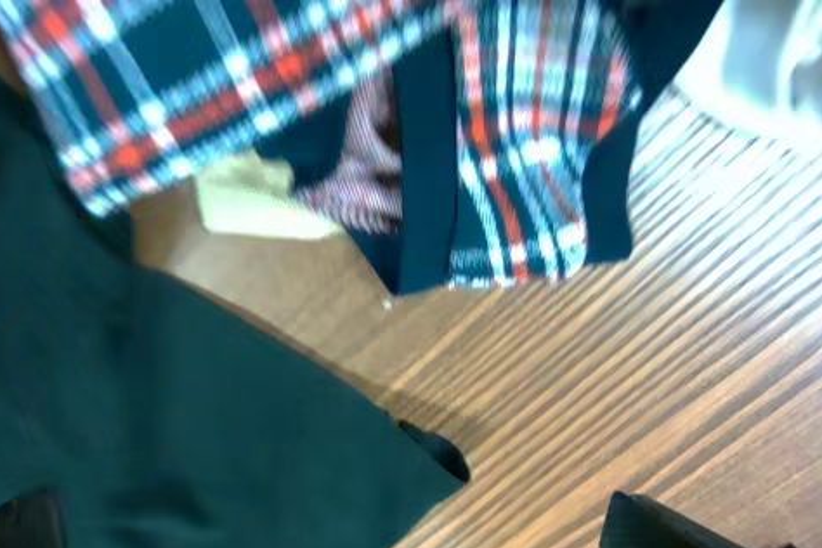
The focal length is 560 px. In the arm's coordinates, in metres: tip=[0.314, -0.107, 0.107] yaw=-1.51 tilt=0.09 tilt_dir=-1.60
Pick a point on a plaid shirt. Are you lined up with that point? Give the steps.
Plaid shirt: pixel (169, 78)
Where the gripper would land: (317, 268)
Error right in the picture: about -0.037 m
Error up in the picture: about 0.064 m
Picture right, in the arm's axes = (cos(yaw), sin(yaw)) = (cos(-1.51), sin(-1.51)) = (0.061, -0.998)
Picture up, in the arm's axes = (-sin(yaw), cos(yaw)) = (0.998, 0.061)
Move = error right * picture right + error up * picture up = -0.037 * (0.061, -0.998) + 0.064 * (0.998, 0.061) = (0.062, 0.041) m
Target = tip + move = (0.314, -0.107) + (0.062, 0.041) = (0.376, -0.066) m
Length of the move = sqrt(0.062^2 + 0.041^2) = 0.074 m
Lined up (within 0.02 m)? 0.074 >= 0.02, so no
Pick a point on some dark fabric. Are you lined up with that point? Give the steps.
Dark fabric: pixel (18, 366)
Where the gripper would land: (317, 268)
Error right in the picture: about -0.113 m
Error up in the picture: about -0.037 m
Picture right, in the arm's axes = (cos(yaw), sin(yaw)) = (cos(-1.51), sin(-1.51)) = (0.061, -0.998)
Picture up, in the arm's axes = (-sin(yaw), cos(yaw)) = (0.998, 0.061)
Move = error right * picture right + error up * picture up = -0.113 * (0.061, -0.998) + (-0.037) * (0.998, 0.061) = (-0.044, 0.111) m
Target = tip + move = (0.314, -0.107) + (-0.044, 0.111) = (0.270, 0.004) m
Length of the move = sqrt((-0.044)^2 + 0.111^2) = 0.119 m
Lined up (within 0.02 m)? 0.119 >= 0.02, so no
